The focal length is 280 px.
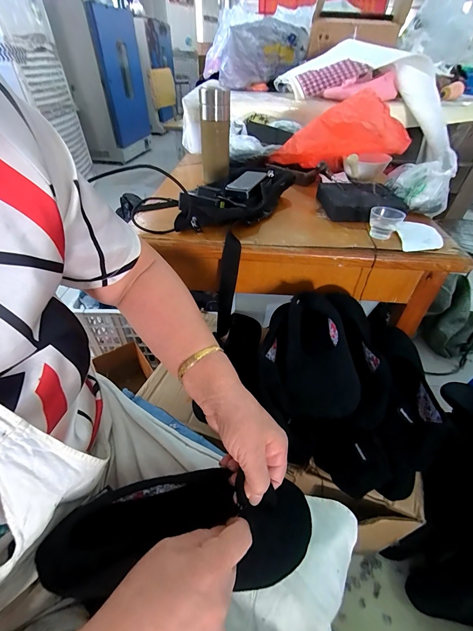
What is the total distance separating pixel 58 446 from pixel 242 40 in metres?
1.339

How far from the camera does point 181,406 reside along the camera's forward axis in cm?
58.4

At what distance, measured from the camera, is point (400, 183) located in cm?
56.9

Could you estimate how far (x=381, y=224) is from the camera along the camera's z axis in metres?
0.512

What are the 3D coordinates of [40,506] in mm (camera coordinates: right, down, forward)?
(-135, 132, 196)

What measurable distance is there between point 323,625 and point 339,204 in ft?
1.952

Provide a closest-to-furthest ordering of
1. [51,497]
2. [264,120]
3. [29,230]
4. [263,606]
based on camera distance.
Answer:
[29,230], [51,497], [263,606], [264,120]

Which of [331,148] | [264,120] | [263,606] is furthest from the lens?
[264,120]

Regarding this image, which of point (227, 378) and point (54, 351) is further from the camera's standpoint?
point (227, 378)

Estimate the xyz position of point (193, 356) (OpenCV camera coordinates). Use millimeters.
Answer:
(-46, 45, 305)

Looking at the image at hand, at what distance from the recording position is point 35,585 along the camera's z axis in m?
0.266

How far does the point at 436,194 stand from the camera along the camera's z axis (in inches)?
21.88

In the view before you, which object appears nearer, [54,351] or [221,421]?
[54,351]

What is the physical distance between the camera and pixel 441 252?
0.487m

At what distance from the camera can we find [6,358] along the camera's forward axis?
16.9 centimetres

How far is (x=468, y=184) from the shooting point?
990 millimetres

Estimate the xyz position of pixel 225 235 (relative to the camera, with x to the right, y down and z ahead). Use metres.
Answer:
(-0.020, -0.143, 0.506)

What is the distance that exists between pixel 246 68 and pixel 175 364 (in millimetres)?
1213

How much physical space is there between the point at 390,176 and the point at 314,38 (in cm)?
78.3

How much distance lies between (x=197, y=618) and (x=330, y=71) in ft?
3.682

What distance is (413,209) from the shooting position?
59.2 cm

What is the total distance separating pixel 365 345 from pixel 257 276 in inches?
8.96

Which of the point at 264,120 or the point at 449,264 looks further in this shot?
the point at 264,120
